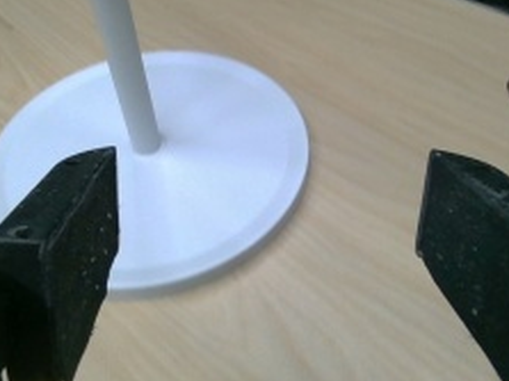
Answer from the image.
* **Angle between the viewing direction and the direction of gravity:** 38 deg
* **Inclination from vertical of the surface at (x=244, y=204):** 89 deg
